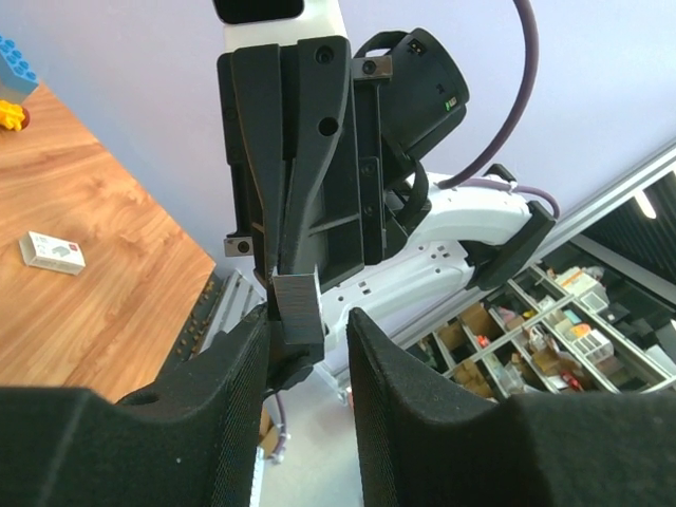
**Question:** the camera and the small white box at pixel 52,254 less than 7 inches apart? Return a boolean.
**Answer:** False

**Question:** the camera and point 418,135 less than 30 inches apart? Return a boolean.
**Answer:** True

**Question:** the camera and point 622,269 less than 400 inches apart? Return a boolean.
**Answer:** True

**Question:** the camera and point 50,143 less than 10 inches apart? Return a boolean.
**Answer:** False

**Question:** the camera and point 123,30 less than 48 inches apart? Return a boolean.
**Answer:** True

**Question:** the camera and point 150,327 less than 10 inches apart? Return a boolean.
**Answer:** False

